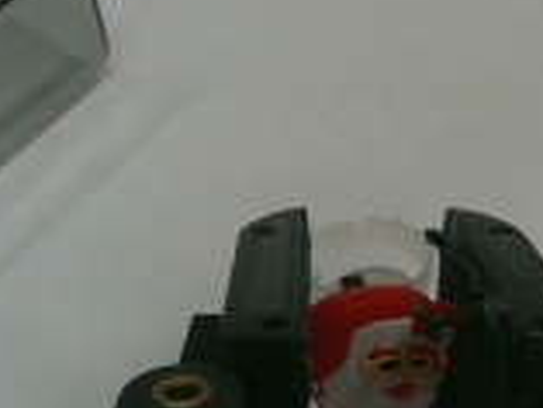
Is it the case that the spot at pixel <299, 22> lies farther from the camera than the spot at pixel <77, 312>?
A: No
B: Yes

B: Yes

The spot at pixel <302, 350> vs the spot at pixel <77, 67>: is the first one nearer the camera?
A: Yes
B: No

A: Yes

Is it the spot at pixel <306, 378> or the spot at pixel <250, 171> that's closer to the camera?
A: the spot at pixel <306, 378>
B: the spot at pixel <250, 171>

A: the spot at pixel <306, 378>

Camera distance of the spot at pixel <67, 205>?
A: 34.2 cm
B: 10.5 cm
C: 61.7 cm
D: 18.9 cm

D: 18.9 cm

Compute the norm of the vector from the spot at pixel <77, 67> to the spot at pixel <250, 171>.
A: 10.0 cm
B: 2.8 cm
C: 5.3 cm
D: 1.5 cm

C: 5.3 cm

